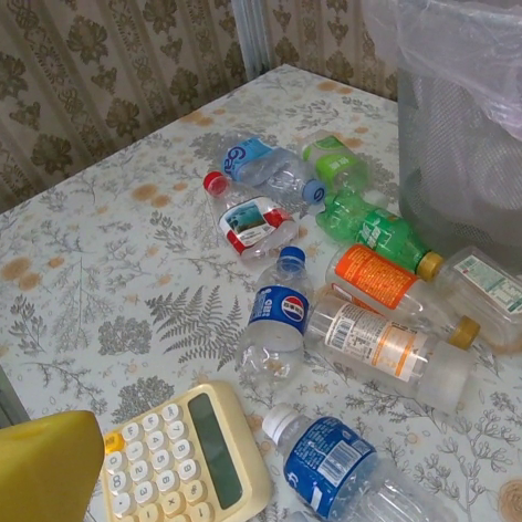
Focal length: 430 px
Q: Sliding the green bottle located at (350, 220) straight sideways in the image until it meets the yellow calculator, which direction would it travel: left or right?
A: left
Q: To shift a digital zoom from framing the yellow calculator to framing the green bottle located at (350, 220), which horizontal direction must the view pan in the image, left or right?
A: right
